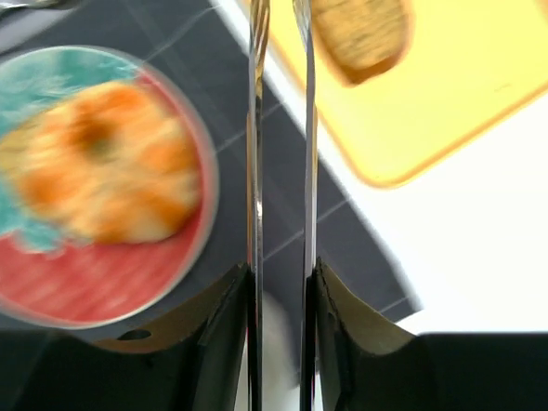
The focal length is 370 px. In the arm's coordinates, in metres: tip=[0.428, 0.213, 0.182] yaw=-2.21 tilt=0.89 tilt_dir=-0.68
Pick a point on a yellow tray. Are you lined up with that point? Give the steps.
Yellow tray: at (479, 58)
Spot straight below the gripper: (280, 247)
Error right in the picture ≈ 0.170 m
Error up in the picture ≈ 0.164 m
Picture right, in the arm's axes = (cos(yaw), sin(yaw)) = (cos(-2.21), sin(-2.21)) = (-0.597, -0.803)
Picture up, in the arm's axes = (-sin(yaw), cos(yaw)) = (0.803, -0.597)
Move = error right × picture right + error up × picture up = 0.170 × (-0.597, -0.803) + 0.164 × (0.803, -0.597) = (0.030, -0.234) m
New position = tip + move = (0.428, 0.213) + (0.030, -0.234) = (0.458, -0.021) m
Distance to move = √(0.030² + (-0.234)²) = 0.236 m
Lined up (within 0.02 m)? 0.236 ≥ 0.02, so no
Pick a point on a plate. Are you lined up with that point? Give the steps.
Plate: at (58, 283)
Spot straight below the gripper: (280, 247)
Error right in the picture ≈ -0.179 m
Error up in the picture ≈ -0.029 m
Picture right, in the arm's axes = (cos(yaw), sin(yaw)) = (cos(-2.21), sin(-2.21)) = (-0.597, -0.803)
Picture up, in the arm's axes = (-sin(yaw), cos(yaw)) = (0.803, -0.597)
Move = error right × picture right + error up × picture up = -0.179 × (-0.597, -0.803) + (-0.029) × (0.803, -0.597) = (0.084, 0.161) m
New position = tip + move = (0.428, 0.213) + (0.084, 0.161) = (0.512, 0.374) m
Distance to move = √(0.084² + 0.161²) = 0.182 m
Lined up (within 0.02 m)? 0.182 ≥ 0.02, so no
